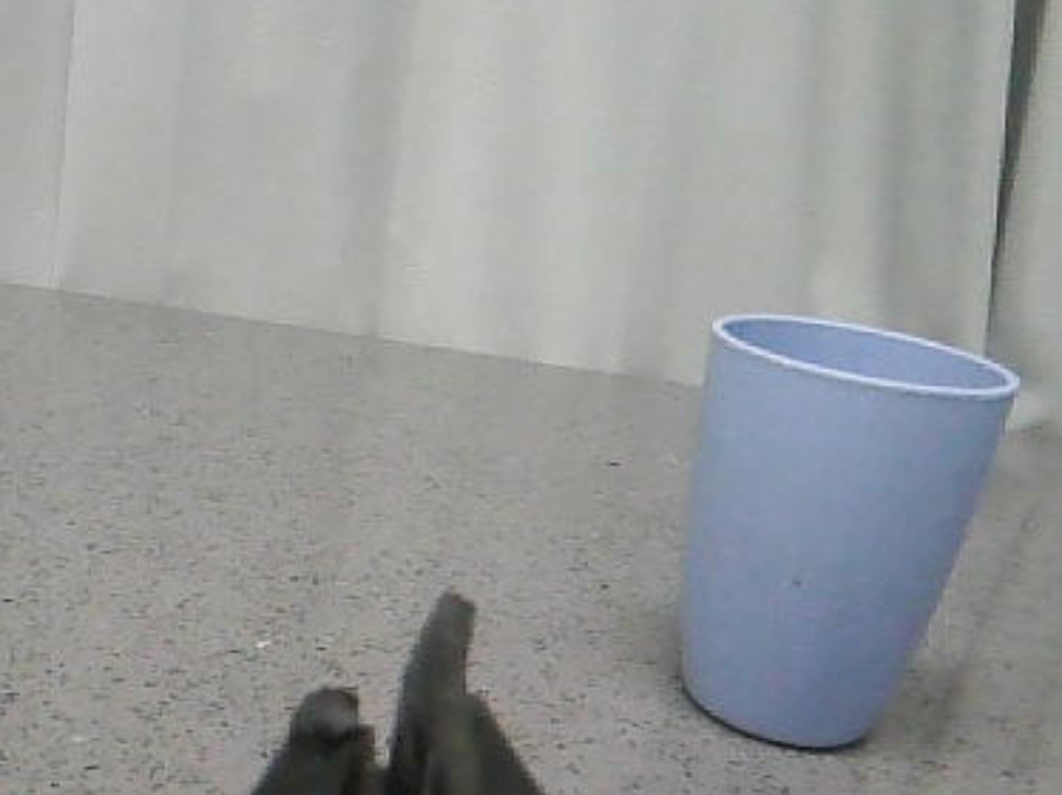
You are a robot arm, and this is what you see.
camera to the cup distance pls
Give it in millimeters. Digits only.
348
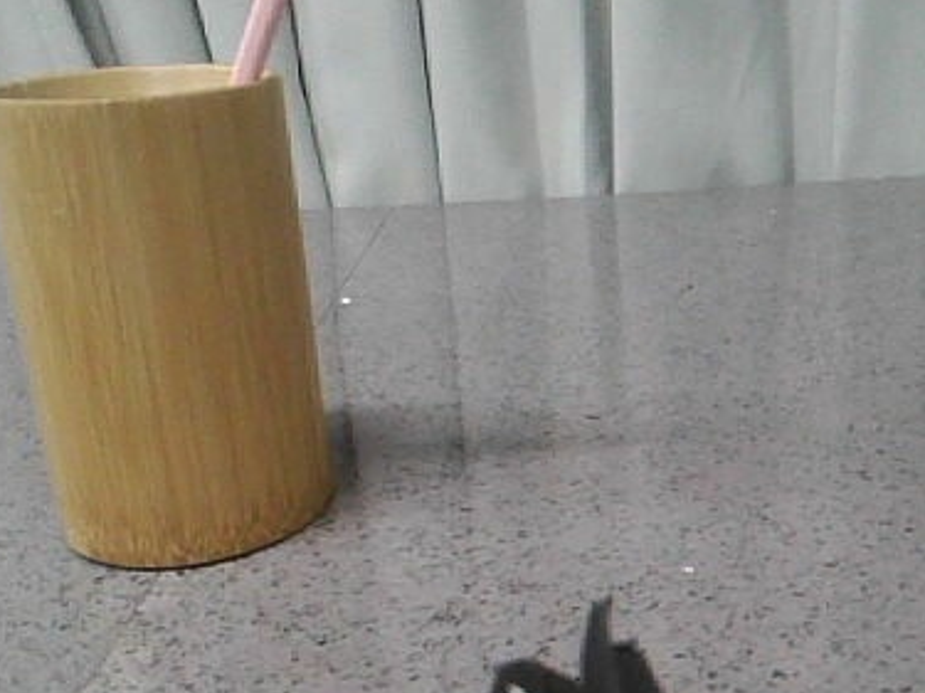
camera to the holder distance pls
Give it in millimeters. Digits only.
317
